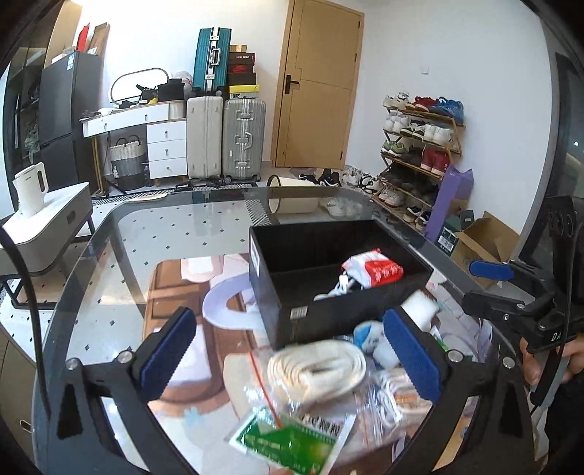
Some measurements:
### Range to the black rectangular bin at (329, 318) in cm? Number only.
17.8

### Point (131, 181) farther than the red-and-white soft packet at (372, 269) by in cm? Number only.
130.0

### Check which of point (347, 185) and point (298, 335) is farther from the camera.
point (347, 185)

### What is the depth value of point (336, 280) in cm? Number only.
28.0

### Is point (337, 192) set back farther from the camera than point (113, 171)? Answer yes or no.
No.

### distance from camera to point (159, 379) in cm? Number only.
6.5

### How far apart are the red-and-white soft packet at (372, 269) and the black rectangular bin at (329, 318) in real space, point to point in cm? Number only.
8.6

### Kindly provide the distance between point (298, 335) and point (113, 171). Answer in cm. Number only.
221.9

